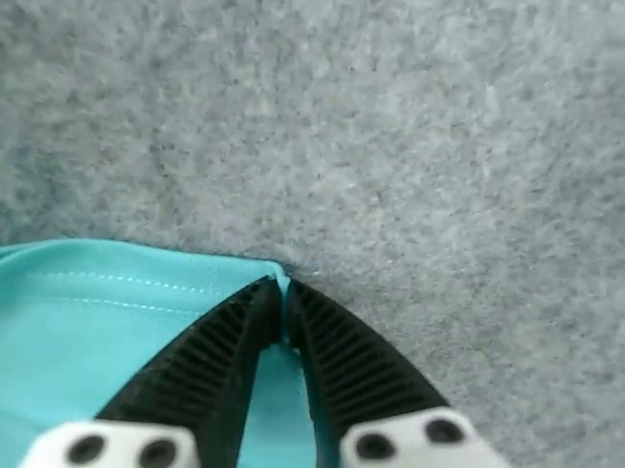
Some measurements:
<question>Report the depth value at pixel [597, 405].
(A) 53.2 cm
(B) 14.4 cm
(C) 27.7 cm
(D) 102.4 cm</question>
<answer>(B)</answer>
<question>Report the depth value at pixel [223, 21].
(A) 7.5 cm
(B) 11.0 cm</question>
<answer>(B)</answer>
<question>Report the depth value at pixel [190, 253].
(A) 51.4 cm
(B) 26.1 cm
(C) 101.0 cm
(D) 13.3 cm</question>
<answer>(D)</answer>
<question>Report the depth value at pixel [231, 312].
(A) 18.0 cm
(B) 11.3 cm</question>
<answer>(B)</answer>
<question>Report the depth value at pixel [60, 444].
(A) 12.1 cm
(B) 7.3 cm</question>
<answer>(B)</answer>
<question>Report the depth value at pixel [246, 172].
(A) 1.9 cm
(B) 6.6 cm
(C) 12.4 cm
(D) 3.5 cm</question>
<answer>(C)</answer>
